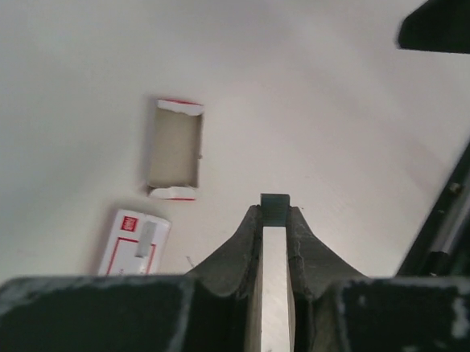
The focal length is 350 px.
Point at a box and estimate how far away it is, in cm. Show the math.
Location: (176, 146)
Endpoints: (171, 199), (178, 101)
Span in the image = √((178 - 171)² + (199 - 101)²) = 98 px
Actual span ≈ 8.0 cm
Distance = focal length · actual span / span in the image = 350 · 8.0 / 98 = 28.6 cm
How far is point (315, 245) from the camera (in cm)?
9.9
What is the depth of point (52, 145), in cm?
24.4
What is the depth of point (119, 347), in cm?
3.0
